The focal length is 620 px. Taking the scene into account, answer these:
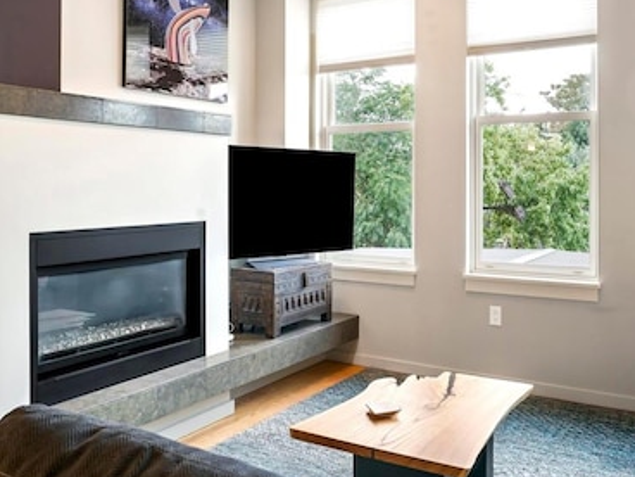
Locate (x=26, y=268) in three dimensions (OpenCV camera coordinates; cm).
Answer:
(-113, 11, 259)

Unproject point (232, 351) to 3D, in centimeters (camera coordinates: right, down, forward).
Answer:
(-45, 60, 346)

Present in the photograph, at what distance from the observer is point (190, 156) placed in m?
3.23

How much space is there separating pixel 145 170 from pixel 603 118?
7.90ft

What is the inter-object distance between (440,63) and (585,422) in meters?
2.21

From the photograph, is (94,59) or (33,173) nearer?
(33,173)

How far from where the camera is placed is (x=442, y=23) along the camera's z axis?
3.72m

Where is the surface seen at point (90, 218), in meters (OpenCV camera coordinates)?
(-0.97, -0.09, 2.81)

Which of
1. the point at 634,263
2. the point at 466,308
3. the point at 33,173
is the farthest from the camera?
the point at 466,308

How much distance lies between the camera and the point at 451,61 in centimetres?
371

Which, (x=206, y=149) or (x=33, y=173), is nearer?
(x=33, y=173)

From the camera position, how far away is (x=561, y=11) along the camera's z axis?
11.0ft

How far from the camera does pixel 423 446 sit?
77.6 inches

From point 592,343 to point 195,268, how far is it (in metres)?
2.19

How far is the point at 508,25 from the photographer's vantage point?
3525mm

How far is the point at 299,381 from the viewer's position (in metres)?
3.98

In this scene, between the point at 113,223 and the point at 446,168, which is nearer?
the point at 113,223

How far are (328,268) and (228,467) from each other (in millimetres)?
3352

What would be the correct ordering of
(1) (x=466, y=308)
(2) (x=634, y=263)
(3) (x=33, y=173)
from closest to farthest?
(3) (x=33, y=173) → (2) (x=634, y=263) → (1) (x=466, y=308)

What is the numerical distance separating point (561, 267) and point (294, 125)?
1.95 m

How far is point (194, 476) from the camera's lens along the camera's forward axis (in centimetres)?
73

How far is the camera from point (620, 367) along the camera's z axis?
3259 millimetres

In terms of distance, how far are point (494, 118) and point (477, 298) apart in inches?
43.1
